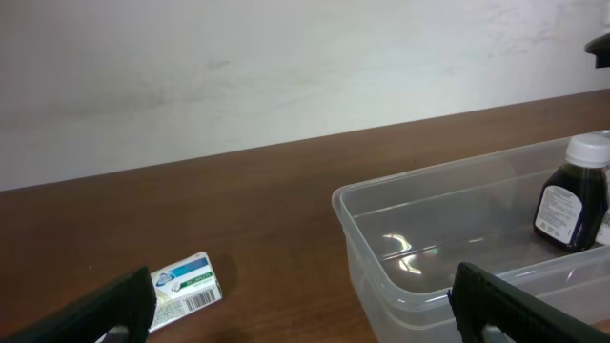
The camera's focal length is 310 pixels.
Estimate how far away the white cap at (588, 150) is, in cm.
28.3
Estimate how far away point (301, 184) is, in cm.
48.3
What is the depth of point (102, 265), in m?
0.369
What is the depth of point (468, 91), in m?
0.649
